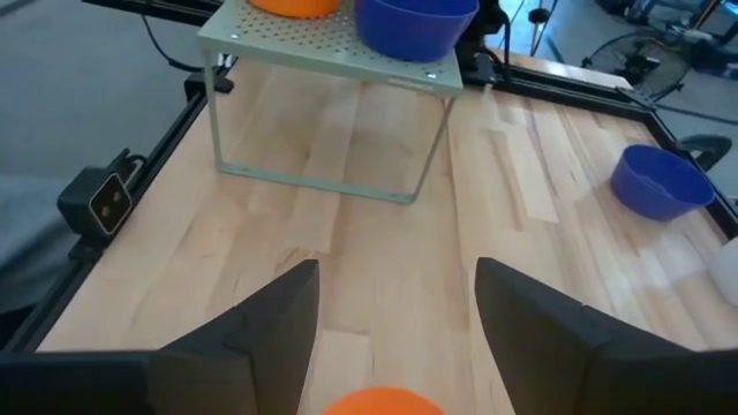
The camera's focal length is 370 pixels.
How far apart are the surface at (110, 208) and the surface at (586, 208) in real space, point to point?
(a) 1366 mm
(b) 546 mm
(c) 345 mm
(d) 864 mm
b
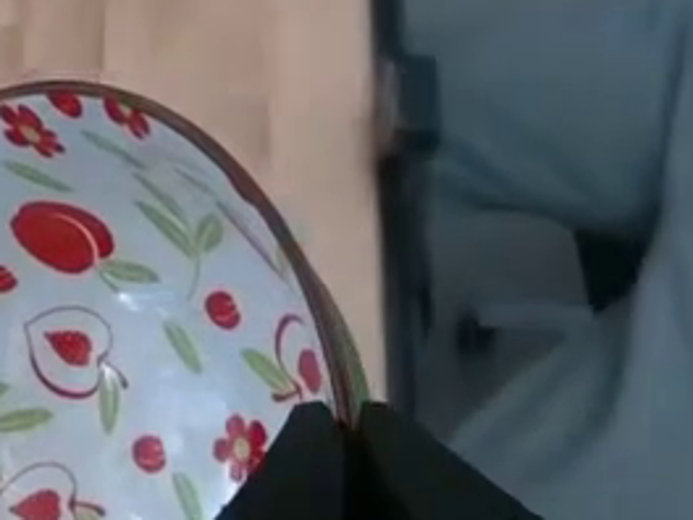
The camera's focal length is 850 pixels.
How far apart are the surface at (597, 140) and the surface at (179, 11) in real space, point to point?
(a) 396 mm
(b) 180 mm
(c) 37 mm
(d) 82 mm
a
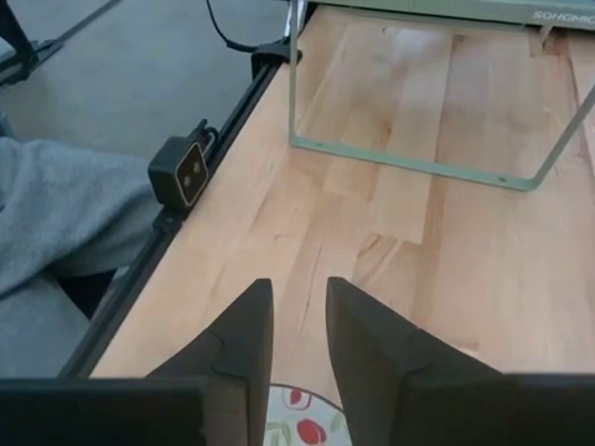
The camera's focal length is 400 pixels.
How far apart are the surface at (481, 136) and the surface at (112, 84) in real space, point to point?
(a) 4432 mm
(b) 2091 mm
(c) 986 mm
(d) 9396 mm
b
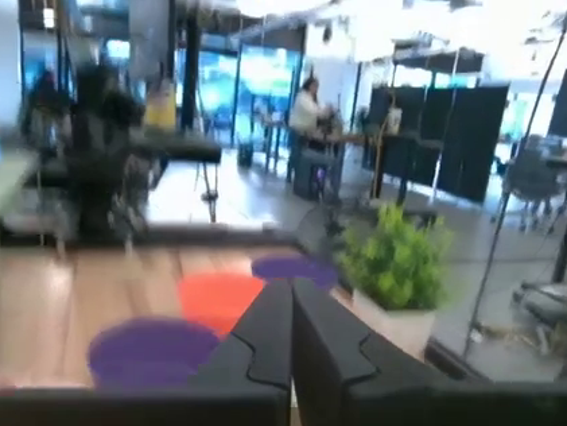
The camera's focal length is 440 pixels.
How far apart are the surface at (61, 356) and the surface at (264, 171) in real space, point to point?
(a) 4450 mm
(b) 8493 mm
a
